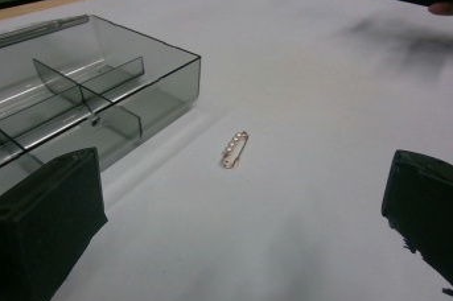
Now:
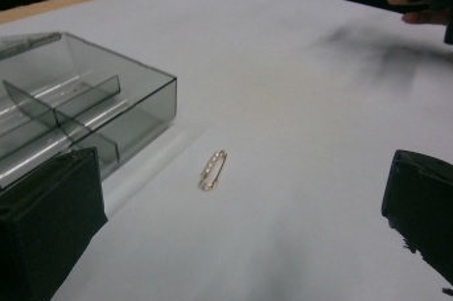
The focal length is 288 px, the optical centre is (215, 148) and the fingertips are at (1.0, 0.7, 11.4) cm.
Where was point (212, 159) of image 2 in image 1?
[234, 139]
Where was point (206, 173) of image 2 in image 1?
[228, 152]
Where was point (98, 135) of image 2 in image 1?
[123, 108]
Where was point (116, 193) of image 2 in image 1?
[137, 168]
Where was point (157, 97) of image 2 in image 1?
[181, 73]
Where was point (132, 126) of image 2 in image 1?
[155, 104]
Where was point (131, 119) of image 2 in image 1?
[154, 97]
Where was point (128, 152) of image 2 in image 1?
[151, 129]
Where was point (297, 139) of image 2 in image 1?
[320, 123]
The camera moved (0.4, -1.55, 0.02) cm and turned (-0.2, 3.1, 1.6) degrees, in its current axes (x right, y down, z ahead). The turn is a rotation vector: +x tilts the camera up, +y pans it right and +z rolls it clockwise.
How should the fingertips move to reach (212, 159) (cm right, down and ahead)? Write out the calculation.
Same point in image 1: (234, 139)
Lens distortion: small
With the camera's turn undone = (234, 139) rotated by (0.2, -3.1, -1.6) degrees = (218, 138)
Shift in y = 138 - 159 = -21 px
Pixels from centre = 138 - 148 = -10 px
Depth = (focal length * move down - pixels from centre * move ahead) / shift = (288 * (-1.55) - (-10) * 0.02) / (-21) = (-446.4 - (-0.2)) / (-21) = -446.2 / (-21) = 21.2 cm
Right of the camera = (x - centre x) * depth / focal length = (212 - 215) * 21.2 / 288 = -0.2 cm
Down from the camera = (y - centre y) * depth / focal length = (159 - 148) * 21.2 / 288 = 0.8 cm
From the fingertips = (right, down, depth) - fingertips = (-0.2, 0.8, 21.2) - (1.0, 0.7, 11.4) = (-1.2, 0.1, 9.8) cm
Between the fingers? no
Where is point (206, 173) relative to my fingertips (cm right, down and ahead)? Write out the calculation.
Same point in image 1: (228, 152)
Lens distortion: small
With the camera's turn undone = (228, 152) rotated by (0.2, -3.1, -1.6) degrees = (213, 151)
Shift in y = 151 - 173 = -22 px
Pixels from centre = 151 - 148 = 3 px
Depth = (focal length * move down - pixels from centre * move ahead) / shift = (288 * (-1.55) - 3 * 0.02) / (-22) = (-446.4 - 0.06) / (-22) = -446.46 / (-22) = 20.3 cm
Right of the camera = (x - centre x) * depth / focal length = (206 - 215) * 20.3 / 288 = -0.6 cm
Down from the camera = (y - centre y) * depth / focal length = (173 - 148) * 20.3 / 288 = 1.8 cm
From the fingertips = (right, down, depth) - fingertips = (-0.6, 1.8, 20.3) - (1.0, 0.7, 11.4) = (-1.6, 1.1, 8.9) cm
Between the fingers? no
